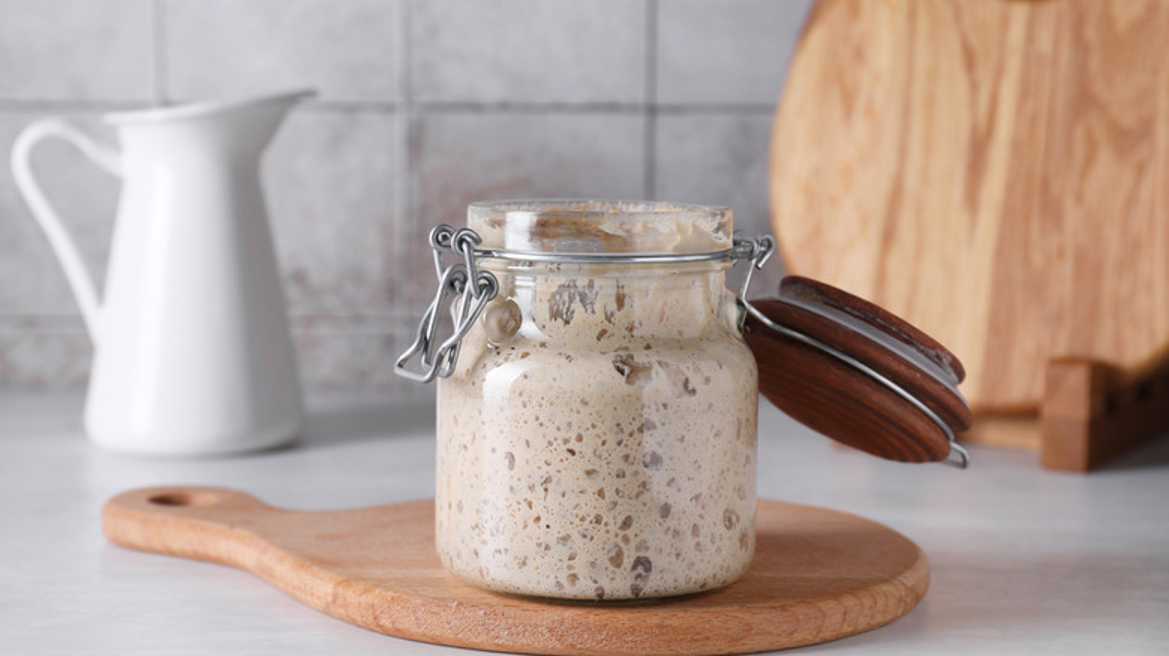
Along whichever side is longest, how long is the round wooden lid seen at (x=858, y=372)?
It comes to about 3.4 in.
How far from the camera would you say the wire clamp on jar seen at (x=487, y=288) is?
It's roughly 24.9 in from the lens.
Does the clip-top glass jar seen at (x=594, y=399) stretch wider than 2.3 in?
Yep
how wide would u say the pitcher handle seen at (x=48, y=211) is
Approximately 1.7 in.
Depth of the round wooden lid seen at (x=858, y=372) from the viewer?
The round wooden lid seen at (x=858, y=372) sits about 26.0 in away.
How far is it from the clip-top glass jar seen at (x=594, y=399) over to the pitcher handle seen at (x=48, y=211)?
I get 17.0 in.
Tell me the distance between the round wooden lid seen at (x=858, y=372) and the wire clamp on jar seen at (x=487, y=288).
Straight line: 4.9 in.
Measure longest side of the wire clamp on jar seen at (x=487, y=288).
Around 4.3 in, longest side.
